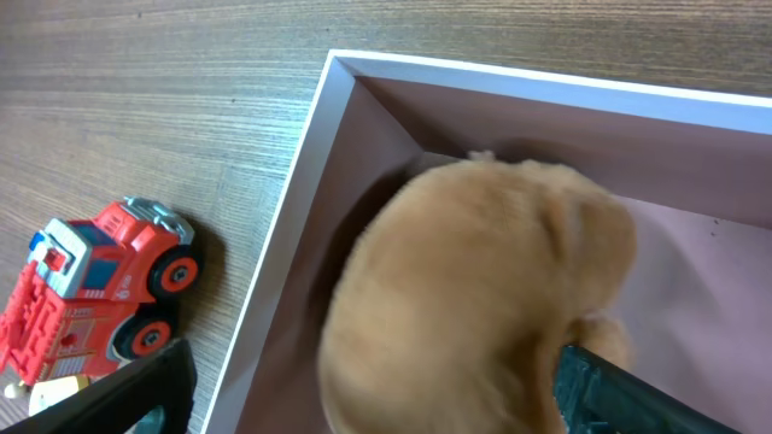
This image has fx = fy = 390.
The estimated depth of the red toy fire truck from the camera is 0.196 meters.
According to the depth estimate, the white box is 0.109 meters from the camera.
